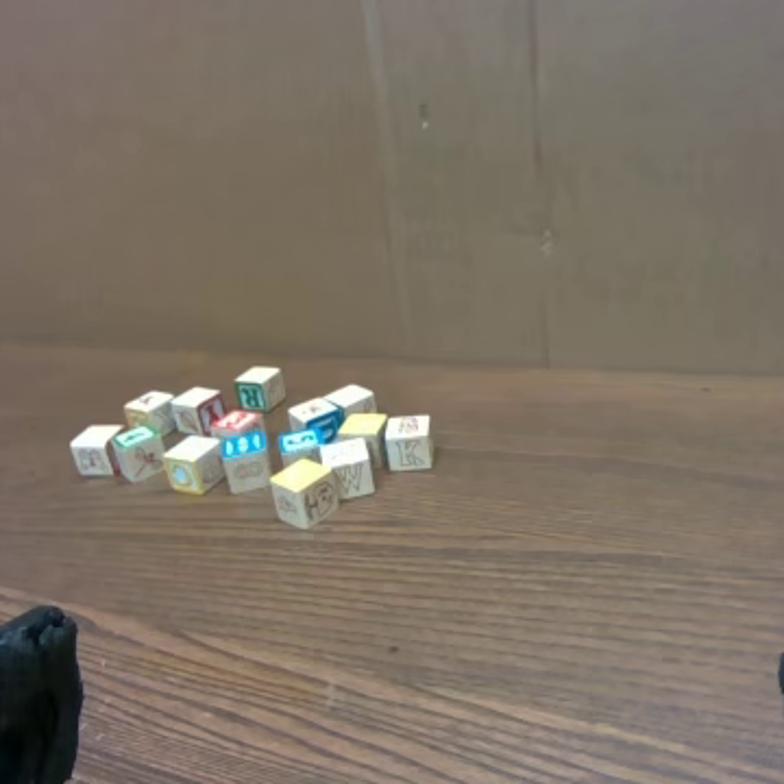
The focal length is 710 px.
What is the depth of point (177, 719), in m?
0.327
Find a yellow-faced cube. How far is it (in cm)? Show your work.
Pixel: (194, 469)
Edge pixels: (188, 436), (198, 492)
Size in pixels = √((198 - 188)² + (492 - 436)²) = 57 px
Physical size ≈ 4.2 cm
Depth = focal length · physical size / size in pixels = 710 · 4.2 / 57 = 52.3 cm
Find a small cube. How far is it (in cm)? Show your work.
Pixel: (305, 486)
Edge pixels: (276, 512), (333, 475)
Size in pixels = √((333 - 276)² + (512 - 475)²) = 68 px
Physical size ≈ 4.4 cm
Depth = focal length · physical size / size in pixels = 710 · 4.4 / 68 = 45.9 cm
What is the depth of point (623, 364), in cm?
63.1
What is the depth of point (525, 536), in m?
0.425
